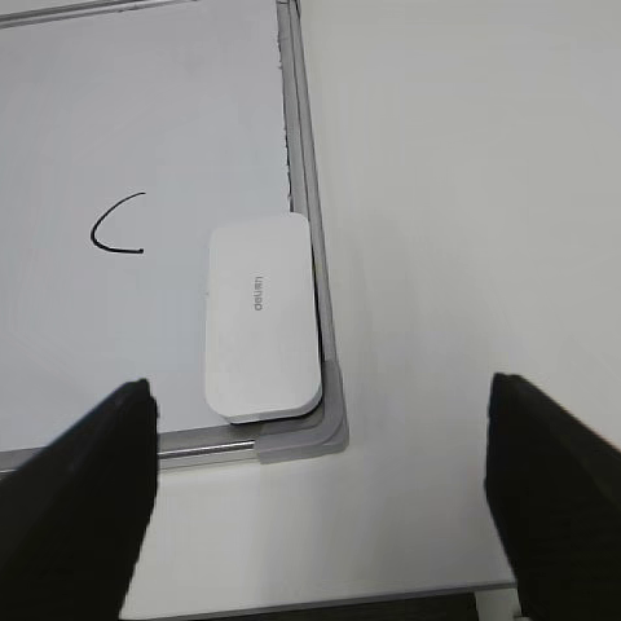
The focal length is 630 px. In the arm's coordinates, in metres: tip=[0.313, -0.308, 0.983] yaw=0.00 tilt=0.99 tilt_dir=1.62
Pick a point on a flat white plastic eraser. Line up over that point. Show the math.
Flat white plastic eraser: at (260, 320)
Where the gripper would land: (348, 582)
Error right in the picture ≈ -0.042 m
Error up in the picture ≈ 0.125 m
Picture right, in the arm's axes = (cos(yaw), sin(yaw)) = (cos(0.00), sin(0.00)) = (1.000, 0.000)
Picture up, in the arm's axes = (-sin(yaw), cos(yaw)) = (0.000, 1.000)
Move = error right × picture right + error up × picture up = -0.042 × (1.000, 0.000) + 0.125 × (0.000, 1.000) = (-0.042, 0.125) m
New position = tip + move = (0.313, -0.308) + (-0.042, 0.125) = (0.271, -0.183) m
Distance to move = √((-0.042)² + 0.125²) = 0.132 m
Lined up to begin with (within 0.02 m)? 0.132 ≥ 0.02, so no
